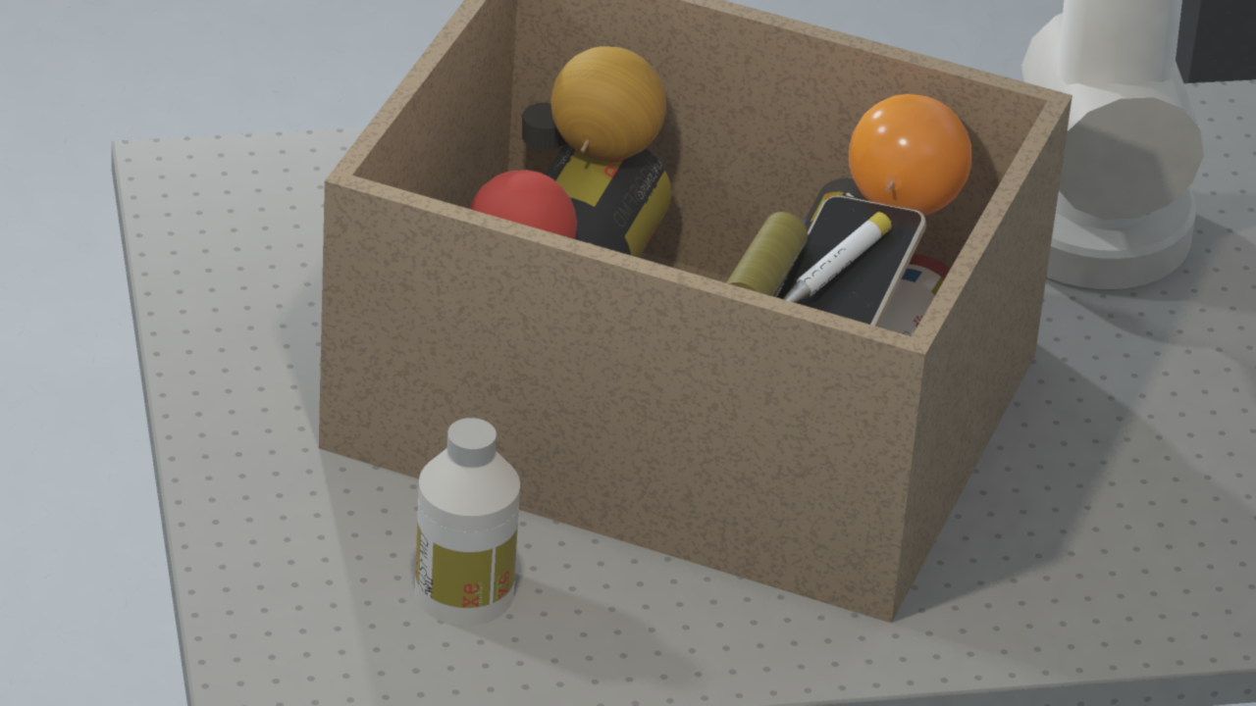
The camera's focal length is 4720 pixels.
Tell which is farther away: the spot at (32, 645) or the bottle at (467, 529).
Answer: The spot at (32, 645).
Tell which is farther away: the cylinder at (770, 254) or the spot at (142, 134).
Answer: The spot at (142, 134).
How far does the camera sit from the spot at (691, 466)?
Answer: 9.8 feet.
